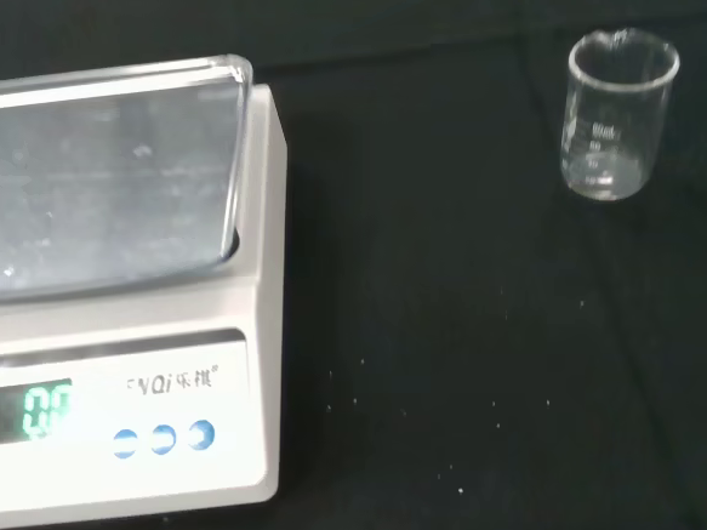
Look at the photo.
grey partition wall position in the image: Not visible
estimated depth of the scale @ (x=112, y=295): 335mm
